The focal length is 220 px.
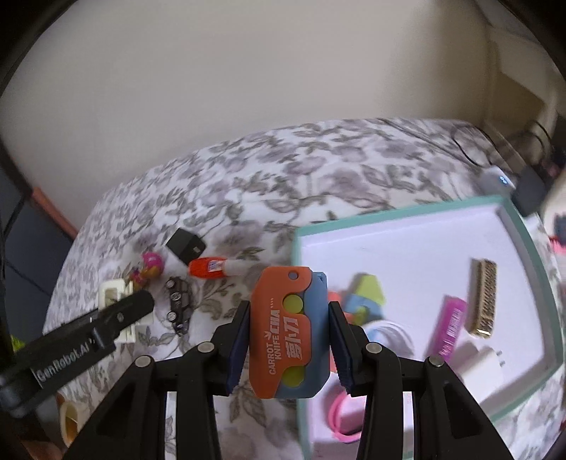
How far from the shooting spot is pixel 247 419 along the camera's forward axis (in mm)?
162

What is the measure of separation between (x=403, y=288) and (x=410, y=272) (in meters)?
0.019

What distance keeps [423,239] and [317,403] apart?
0.201 meters

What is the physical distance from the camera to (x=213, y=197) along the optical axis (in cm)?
34.0

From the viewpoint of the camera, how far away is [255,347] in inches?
3.80

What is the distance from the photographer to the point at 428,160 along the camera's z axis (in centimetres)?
27.1

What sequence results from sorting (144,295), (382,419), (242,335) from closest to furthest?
(382,419)
(242,335)
(144,295)

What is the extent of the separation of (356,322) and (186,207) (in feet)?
1.061

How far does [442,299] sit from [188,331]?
0.283m

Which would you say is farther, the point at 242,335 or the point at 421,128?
the point at 421,128

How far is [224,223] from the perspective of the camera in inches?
12.16

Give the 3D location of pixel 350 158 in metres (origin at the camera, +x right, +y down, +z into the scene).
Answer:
(0.099, -0.143, 0.313)

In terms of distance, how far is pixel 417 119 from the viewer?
1.120ft

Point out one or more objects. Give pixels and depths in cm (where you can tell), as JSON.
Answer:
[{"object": "small black toy car", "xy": [179, 304], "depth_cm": 22.2}, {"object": "shallow tray", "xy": [407, 212], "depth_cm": 20.7}, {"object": "pink ring", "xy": [341, 418]}, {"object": "white plug adapter", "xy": [478, 364]}, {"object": "gold ridged bar", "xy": [483, 299]}, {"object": "pink tube", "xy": [451, 329], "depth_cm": 14.4}]

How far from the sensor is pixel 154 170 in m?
0.540

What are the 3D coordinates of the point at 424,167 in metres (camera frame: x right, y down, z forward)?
(0.209, -0.125, 0.266)

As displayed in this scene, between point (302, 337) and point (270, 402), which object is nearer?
point (302, 337)

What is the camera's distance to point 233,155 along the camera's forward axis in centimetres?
41.8
